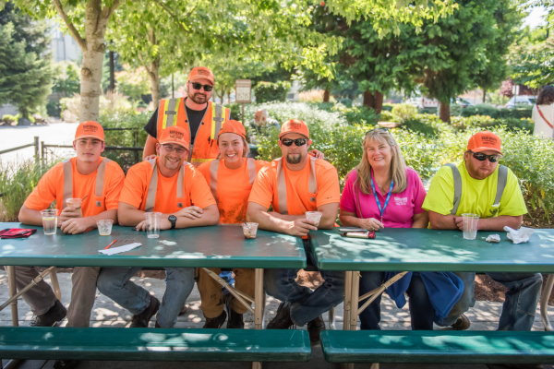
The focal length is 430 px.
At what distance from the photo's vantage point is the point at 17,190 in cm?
623

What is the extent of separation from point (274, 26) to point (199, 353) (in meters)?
5.86

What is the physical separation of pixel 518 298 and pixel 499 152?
3.95 feet

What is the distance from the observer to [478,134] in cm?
364

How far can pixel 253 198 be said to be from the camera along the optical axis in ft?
12.5

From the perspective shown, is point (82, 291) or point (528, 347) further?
point (82, 291)

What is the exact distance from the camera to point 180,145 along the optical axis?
377 cm

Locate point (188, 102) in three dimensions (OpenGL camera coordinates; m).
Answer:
(-1.01, 0.94, -4.97)

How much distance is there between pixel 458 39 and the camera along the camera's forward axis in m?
16.2

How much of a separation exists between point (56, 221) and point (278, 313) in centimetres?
200

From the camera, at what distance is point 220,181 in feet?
13.6

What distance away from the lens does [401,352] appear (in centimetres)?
268

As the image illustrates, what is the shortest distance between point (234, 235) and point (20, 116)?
123ft

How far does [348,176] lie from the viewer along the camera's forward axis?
3.98 m

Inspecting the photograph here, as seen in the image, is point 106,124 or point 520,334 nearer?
point 520,334

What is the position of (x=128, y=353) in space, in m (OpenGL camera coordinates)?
(-0.91, -1.04, -2.67)

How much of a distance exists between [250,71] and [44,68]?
16900mm

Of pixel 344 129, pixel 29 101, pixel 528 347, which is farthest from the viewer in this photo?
pixel 29 101

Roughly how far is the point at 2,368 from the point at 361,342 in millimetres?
2647

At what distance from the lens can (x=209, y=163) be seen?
424cm

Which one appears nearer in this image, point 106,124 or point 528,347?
point 528,347

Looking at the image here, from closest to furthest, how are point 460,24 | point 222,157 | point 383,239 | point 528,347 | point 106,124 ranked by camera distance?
1. point 528,347
2. point 383,239
3. point 222,157
4. point 106,124
5. point 460,24

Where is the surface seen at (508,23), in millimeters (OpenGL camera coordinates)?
(10423, 7261, -19547)
